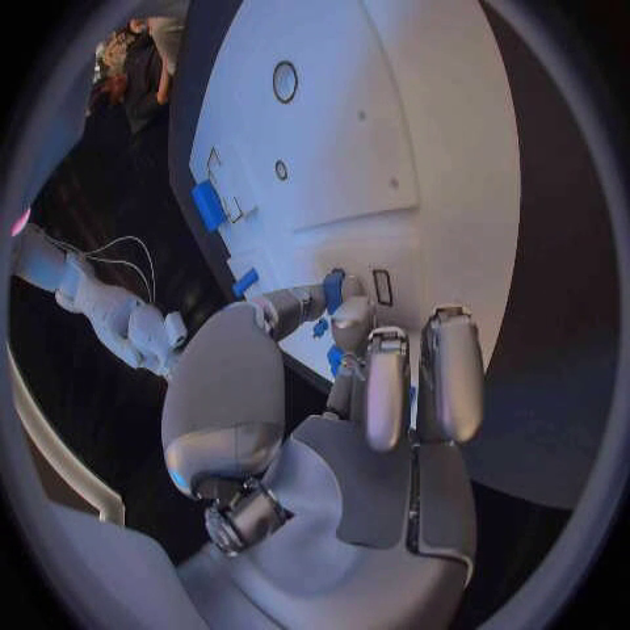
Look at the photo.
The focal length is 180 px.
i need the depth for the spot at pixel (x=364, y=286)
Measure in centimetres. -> 12.8 centimetres
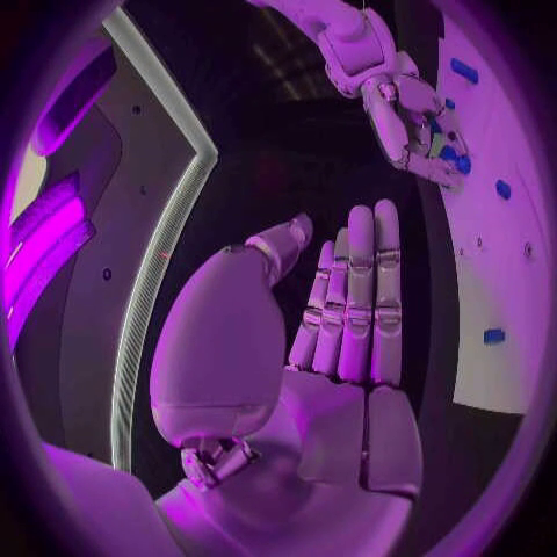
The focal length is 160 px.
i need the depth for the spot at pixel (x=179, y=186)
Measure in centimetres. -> 135.0 centimetres
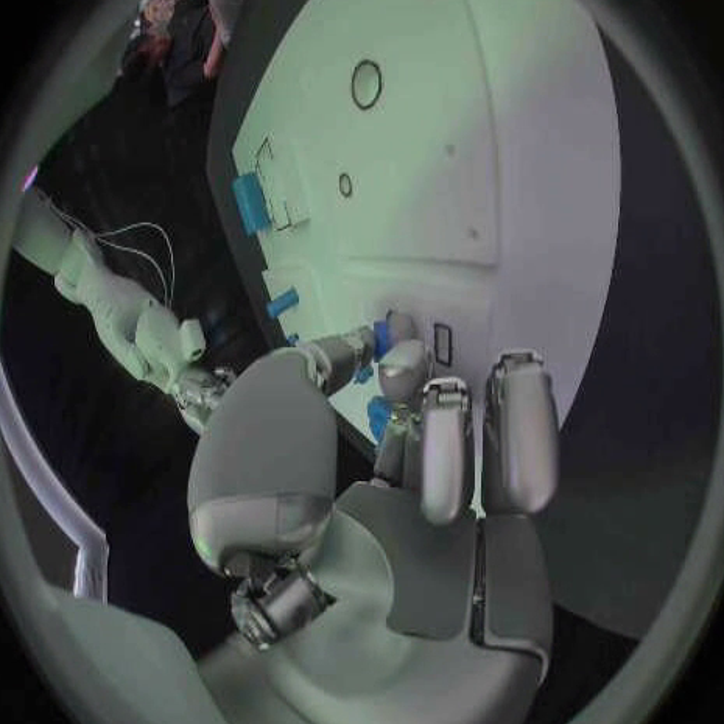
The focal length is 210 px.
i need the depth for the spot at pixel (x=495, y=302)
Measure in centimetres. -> 9.0 centimetres
